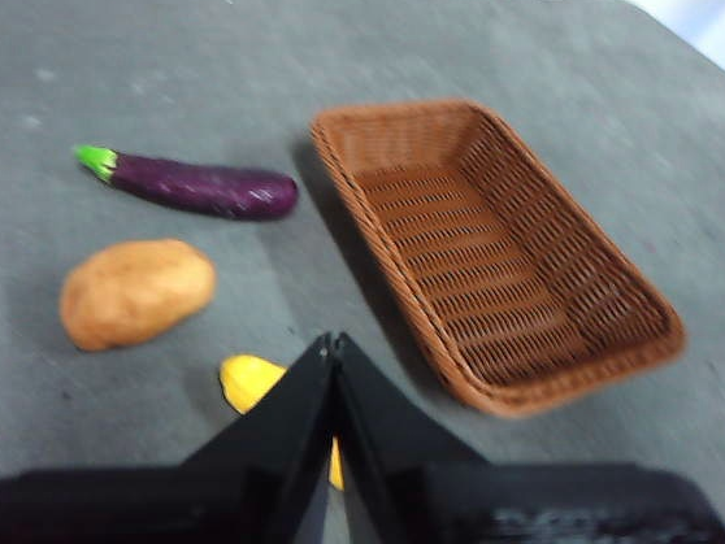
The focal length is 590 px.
What distance is the eggplant @ (x=217, y=190) from the robot's fingertips? -> 13.5 inches.
What's the approach-axis offset to the green stem @ (x=99, y=160) from the fingertips? -> 13.0 inches.
How distant is the potato @ (x=134, y=290) from the gripper fingertips? -> 9.7 inches.
How much does the wrist need to advance for the fingertips to be even with the basket @ (x=529, y=313)? -> 11.8 inches.
Need the left-right offset of the basket @ (x=529, y=313) wrt the fingertips. -> 6.1 inches right.
